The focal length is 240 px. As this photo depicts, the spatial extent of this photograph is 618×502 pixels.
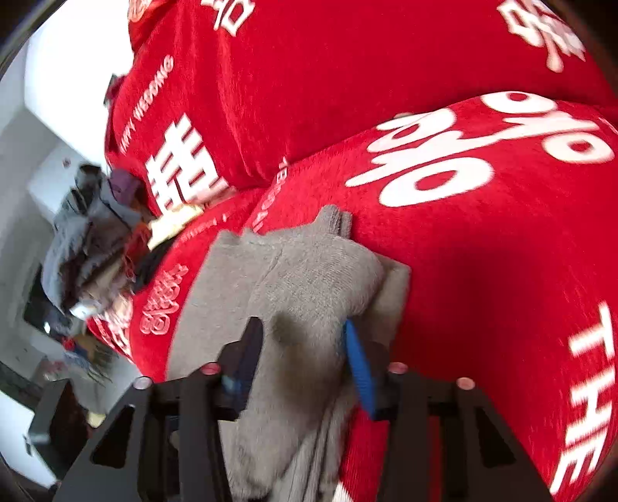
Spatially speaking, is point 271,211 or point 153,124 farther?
point 153,124

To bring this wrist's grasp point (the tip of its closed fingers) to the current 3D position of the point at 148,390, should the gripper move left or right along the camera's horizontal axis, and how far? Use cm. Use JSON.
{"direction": "left", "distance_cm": 5.4}

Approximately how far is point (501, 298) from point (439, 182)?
0.409ft

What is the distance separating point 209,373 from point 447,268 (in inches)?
5.83

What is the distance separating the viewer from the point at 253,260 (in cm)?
22.2

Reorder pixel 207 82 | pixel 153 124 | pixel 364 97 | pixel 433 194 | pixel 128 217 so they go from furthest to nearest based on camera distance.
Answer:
pixel 128 217 > pixel 153 124 > pixel 207 82 > pixel 364 97 > pixel 433 194

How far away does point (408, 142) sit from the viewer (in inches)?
9.97

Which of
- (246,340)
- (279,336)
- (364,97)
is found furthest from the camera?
(364,97)

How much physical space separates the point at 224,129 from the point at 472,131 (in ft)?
1.535

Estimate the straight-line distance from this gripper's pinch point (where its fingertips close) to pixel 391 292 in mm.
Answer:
57

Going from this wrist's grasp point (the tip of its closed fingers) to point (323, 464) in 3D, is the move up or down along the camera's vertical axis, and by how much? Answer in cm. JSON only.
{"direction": "down", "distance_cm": 7.4}

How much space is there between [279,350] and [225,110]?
486mm

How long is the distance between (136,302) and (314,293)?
70.6 centimetres

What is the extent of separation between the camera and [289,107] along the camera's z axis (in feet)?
1.083

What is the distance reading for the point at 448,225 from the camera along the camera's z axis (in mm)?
155

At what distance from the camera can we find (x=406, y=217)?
186 millimetres

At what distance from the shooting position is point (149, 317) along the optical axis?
1.526ft

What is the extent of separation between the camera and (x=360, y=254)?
141 mm

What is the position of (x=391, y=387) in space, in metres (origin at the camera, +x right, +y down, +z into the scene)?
(0.030, 0.042, 0.069)

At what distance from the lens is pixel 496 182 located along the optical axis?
0.142 m

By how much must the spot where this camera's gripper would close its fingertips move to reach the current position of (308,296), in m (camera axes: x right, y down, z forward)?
(0.002, -0.018, 0.004)

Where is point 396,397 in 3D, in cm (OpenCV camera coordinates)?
(3.0, 4.4, 6.5)

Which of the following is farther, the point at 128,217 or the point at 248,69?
the point at 128,217

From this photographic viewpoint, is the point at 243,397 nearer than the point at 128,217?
Yes

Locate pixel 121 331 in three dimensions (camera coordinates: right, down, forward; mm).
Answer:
(-665, 248, 656)

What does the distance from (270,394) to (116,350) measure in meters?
1.100

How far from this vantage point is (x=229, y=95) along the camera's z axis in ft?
1.189
